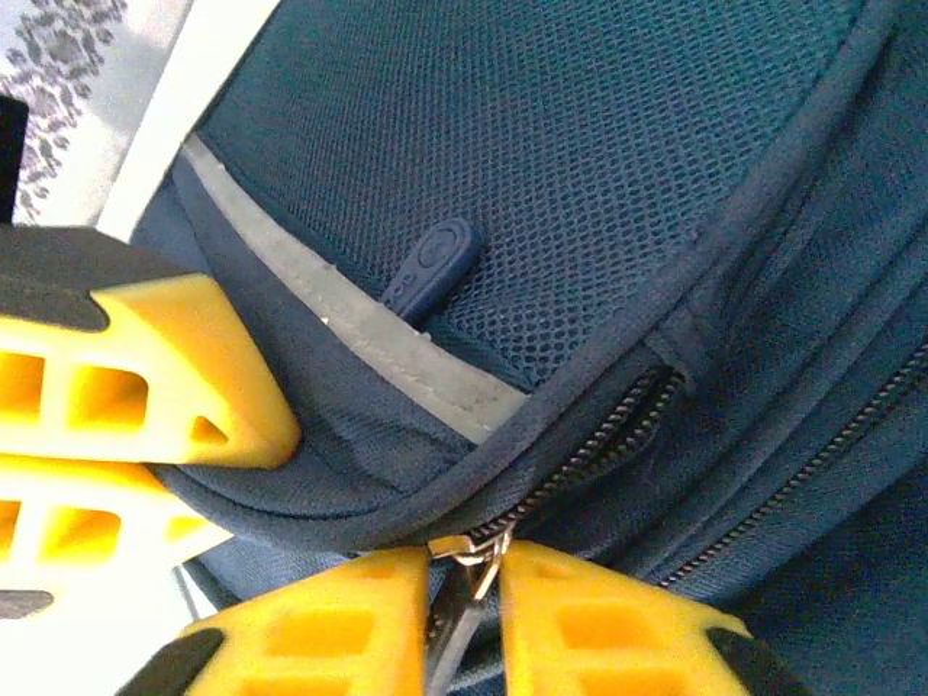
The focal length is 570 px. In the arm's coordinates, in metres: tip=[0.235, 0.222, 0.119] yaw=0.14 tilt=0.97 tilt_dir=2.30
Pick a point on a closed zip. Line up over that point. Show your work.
Closed zip: pixel (609, 428)
Spot straight below the gripper: (468, 569)
Gap right in the image ≈ 0.029 m
Gap up in the image ≈ 0.019 m
Image right, in the arm's axes = (cos(yaw), sin(yaw)) = (cos(0.14), sin(0.14)) = (0.990, 0.140)
Image up, in the arm's axes = (-sin(yaw), cos(yaw)) = (-0.140, 0.990)
Move = gap right × image right + gap up × image up = 0.029 × (0.990, 0.140) + 0.019 × (-0.140, 0.990) = (0.026, 0.023) m
Goal = tip + move = (0.235, 0.222) + (0.026, 0.023) = (0.261, 0.245) m
Distance to move = √(0.026² + 0.023²) = 0.035 m
Lined up already (within 0.02 m)? 0.035 ≥ 0.02, so no
